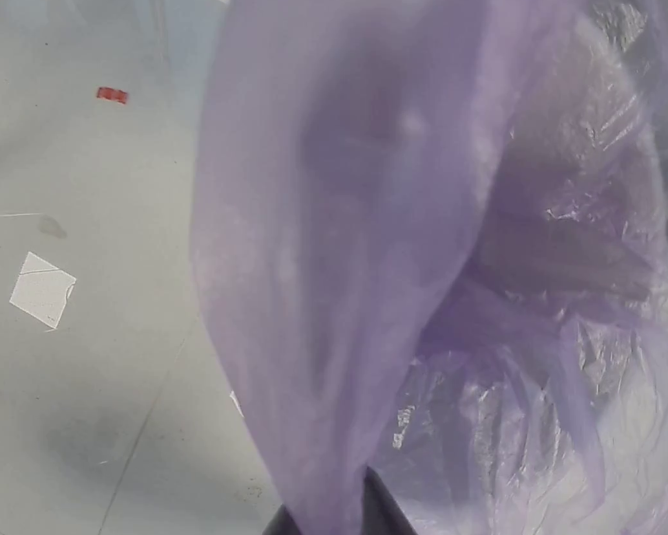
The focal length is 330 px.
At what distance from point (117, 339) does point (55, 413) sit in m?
0.111

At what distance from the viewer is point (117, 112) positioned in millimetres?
258

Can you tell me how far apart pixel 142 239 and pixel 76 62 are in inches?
7.28

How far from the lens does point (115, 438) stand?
11.00 inches

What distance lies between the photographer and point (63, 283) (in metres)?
0.256

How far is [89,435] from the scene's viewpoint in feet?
0.887

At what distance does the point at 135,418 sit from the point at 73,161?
0.829ft

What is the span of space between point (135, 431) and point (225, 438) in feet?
0.309

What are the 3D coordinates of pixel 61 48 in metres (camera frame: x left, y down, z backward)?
(0.253, -0.213, -0.231)

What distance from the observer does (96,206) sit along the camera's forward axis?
261mm

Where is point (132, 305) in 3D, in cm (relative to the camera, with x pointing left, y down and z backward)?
(18.5, 3.3, -27.9)

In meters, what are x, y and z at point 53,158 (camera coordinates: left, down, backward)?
(0.252, -0.104, -0.243)

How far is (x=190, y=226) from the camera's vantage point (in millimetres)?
304

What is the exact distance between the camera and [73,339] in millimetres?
262

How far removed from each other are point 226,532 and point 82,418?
0.715 ft

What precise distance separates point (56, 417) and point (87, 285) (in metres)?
0.145

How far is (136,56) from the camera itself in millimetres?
257

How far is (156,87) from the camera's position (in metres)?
0.267
